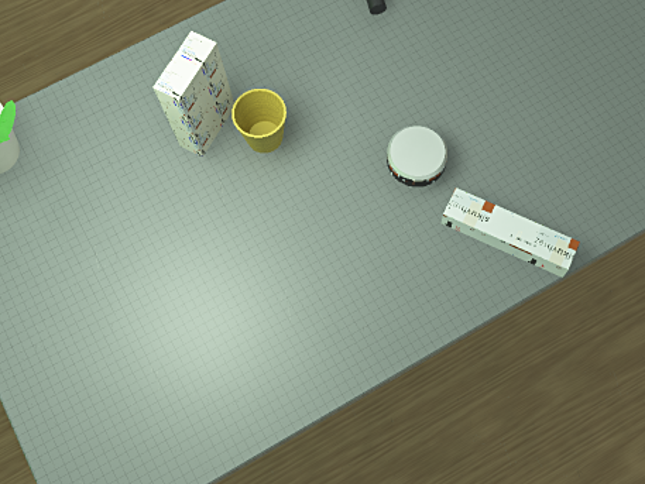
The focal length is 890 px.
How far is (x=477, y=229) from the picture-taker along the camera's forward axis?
1.197m

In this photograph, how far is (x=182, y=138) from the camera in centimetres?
125.8

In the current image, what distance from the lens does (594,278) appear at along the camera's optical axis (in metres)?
2.138

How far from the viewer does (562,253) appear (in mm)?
1180

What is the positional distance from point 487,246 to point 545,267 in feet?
0.274

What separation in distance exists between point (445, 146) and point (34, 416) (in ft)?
2.165

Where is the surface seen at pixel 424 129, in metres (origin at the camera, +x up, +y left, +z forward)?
(0.160, -0.144, 1.251)

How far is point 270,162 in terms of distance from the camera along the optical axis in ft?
4.209

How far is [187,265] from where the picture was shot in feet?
4.064

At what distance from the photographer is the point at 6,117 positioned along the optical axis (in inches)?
45.37

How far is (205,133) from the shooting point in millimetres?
1256

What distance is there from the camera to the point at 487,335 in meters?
2.106

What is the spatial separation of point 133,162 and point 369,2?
42.7cm

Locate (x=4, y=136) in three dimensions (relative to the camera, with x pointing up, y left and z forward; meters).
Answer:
(0.136, 0.407, 1.154)

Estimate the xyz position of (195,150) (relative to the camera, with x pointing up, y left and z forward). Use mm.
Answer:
(131, 181, 1276)

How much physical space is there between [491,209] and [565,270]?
127 millimetres
